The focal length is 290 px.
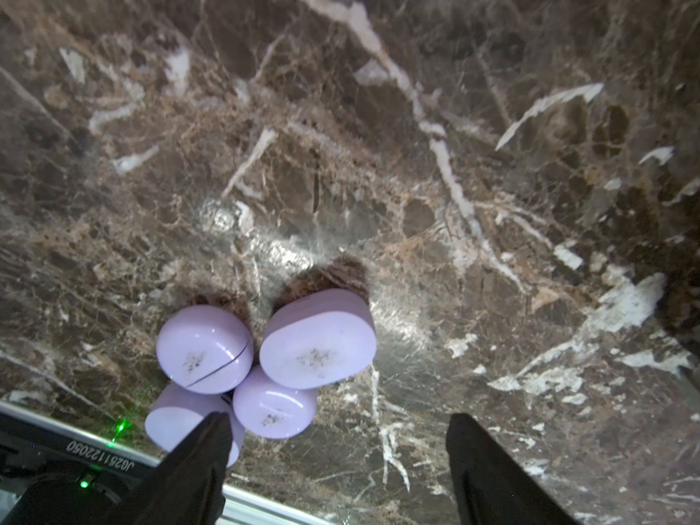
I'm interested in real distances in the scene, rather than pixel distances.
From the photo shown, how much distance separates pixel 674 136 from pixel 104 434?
1.175 ft

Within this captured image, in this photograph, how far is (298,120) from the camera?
0.392 feet

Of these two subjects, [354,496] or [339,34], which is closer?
[339,34]

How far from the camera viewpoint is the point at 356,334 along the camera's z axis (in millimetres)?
136

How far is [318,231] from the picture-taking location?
0.462 ft

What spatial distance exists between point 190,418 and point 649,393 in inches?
11.14

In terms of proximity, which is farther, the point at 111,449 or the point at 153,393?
the point at 111,449

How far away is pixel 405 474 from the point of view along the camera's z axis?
23.0cm

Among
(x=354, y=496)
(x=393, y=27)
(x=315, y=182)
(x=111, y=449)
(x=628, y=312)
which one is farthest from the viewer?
(x=354, y=496)

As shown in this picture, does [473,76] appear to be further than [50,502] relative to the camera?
No

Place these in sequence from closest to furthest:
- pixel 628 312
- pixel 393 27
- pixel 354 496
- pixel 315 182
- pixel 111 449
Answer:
pixel 393 27 < pixel 315 182 < pixel 628 312 < pixel 111 449 < pixel 354 496

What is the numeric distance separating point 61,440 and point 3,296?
0.360ft

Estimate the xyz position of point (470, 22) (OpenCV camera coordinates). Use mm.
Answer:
(43, -81, 108)

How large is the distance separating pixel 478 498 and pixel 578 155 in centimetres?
13.0

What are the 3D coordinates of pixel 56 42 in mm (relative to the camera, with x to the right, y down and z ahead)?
(-109, -77, 104)

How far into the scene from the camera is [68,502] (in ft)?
0.61

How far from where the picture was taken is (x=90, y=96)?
11.2cm

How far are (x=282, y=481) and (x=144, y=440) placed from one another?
106 mm

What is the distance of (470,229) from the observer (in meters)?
0.14

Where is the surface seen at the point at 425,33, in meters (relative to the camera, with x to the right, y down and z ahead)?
(0.027, -0.079, 0.109)

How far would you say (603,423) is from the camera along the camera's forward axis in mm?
209

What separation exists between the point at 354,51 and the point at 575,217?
0.12 meters

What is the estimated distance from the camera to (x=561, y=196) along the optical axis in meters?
0.14
